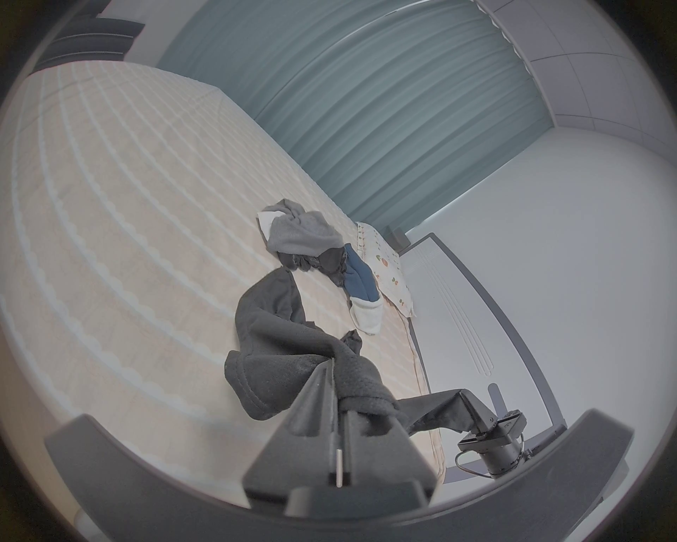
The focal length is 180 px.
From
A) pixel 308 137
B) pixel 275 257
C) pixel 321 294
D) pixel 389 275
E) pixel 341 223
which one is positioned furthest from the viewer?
pixel 308 137

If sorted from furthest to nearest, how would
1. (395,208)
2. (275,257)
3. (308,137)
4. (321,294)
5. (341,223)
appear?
(395,208), (308,137), (341,223), (321,294), (275,257)

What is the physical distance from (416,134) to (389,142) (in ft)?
0.808

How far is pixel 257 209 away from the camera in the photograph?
0.471m

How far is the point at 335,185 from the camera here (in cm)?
151.0

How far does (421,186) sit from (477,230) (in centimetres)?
66.8

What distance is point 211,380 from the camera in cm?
18.3

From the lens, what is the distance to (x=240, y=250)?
35.2 centimetres

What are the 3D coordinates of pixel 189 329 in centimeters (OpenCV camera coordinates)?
(-20.0, 8.0, 19.7)

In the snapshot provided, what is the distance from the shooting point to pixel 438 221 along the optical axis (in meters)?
1.459

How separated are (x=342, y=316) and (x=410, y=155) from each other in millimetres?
1485

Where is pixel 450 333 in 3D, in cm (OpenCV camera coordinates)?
(52.8, 29.4, 74.6)

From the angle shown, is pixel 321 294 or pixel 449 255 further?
pixel 449 255

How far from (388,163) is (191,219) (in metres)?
1.528

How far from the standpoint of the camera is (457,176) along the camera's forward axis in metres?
1.374

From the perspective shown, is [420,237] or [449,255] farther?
[420,237]

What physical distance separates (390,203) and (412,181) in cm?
27.9

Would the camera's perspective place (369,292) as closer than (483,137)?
Yes

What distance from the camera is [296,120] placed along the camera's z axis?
1211 millimetres

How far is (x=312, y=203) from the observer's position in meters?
0.872

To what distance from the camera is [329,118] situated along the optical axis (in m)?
1.198

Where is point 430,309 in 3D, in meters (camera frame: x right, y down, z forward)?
(0.503, 0.215, 0.924)

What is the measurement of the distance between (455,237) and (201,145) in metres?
1.481
